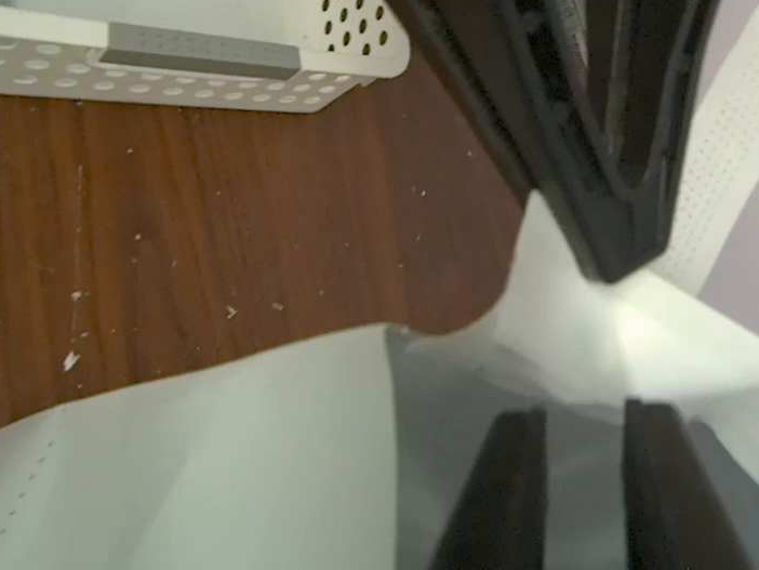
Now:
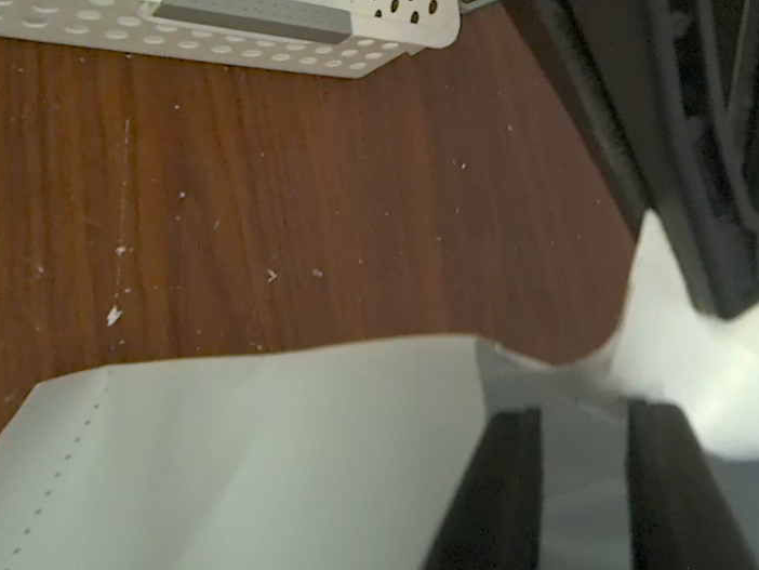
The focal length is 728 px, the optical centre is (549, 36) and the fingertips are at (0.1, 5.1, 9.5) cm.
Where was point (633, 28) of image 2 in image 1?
[492, 29]
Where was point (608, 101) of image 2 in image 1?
[486, 96]
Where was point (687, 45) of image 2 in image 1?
[541, 40]
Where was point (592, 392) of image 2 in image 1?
[489, 355]
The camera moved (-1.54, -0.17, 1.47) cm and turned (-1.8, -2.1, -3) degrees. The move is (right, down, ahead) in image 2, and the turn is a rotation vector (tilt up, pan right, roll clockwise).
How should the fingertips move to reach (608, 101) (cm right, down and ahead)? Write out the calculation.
Match in image 1: (486, 96)
Lens distortion: small
Without the rotation = (486, 96) rotated by (1.8, 2.1, 3) degrees = (510, 70)
Shift in x = 510 - 608 = -98 px
Pixels from centre = 510 - 549 = -39 px
Depth = (focal length × move right - pixels from centre × move ahead) / shift = (728 × (-1.54) - (-39) × 1.47) / (-98) = (-1121.12 - (-57.33)) / (-98) = -1063.79 / (-98) = 10.9 cm
Right of the camera = (x - centre x) × depth / focal length = (608 - 549) × 10.9 / 728 = 0.9 cm
Down from the camera = (y - centre y) × depth / focal length = (101 - 36) × 10.9 / 728 = 1.0 cm
From the fingertips = (right, down, depth) - fingertips = (0.9, 1.0, 10.9) - (0.1, 5.1, 9.5) = (0.8, -4.1, 1.4) cm
If I closed now, would that point be between the fingertips? no
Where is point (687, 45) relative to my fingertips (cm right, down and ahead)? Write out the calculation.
Match in image 1: (541, 40)
Lens distortion: small
Without the rotation = (541, 40) rotated by (1.8, 2.1, 3) degrees = (568, 17)
Shift in x = 568 - 687 = -119 px
Pixels from centre = 568 - 549 = 19 px
Depth = (focal length × move right - pixels from centre × move ahead) / shift = (728 × (-1.54) - 19 × 1.47) / (-119) = (-1121.12 - 27.93) / (-119) = -1149.05 / (-119) = 9.7 cm
Right of the camera = (x - centre x) × depth / focal length = (687 - 549) × 9.7 / 728 = 1.8 cm
Down from the camera = (y - centre y) × depth / focal length = (45 - 36) × 9.7 / 728 = 0.1 cm
From the fingertips = (right, down, depth) - fingertips = (1.8, 0.1, 9.7) - (0.1, 5.1, 9.5) = (1.7, -5.0, 0.2) cm
If I closed now, would that point be between the fingertips? no
